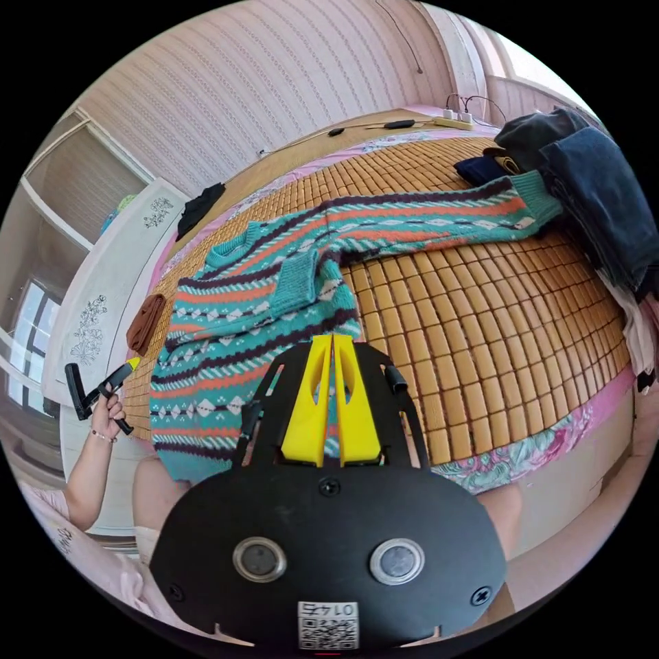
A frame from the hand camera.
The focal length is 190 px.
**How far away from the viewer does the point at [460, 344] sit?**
~200 millimetres

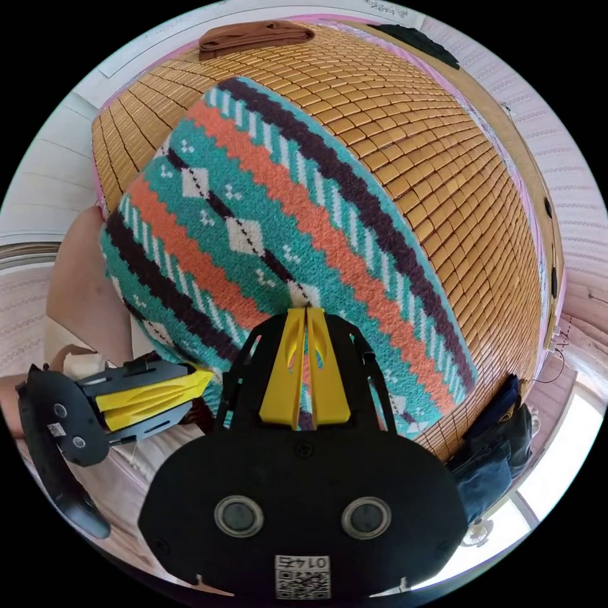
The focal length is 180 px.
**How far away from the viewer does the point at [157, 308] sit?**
~151 millimetres

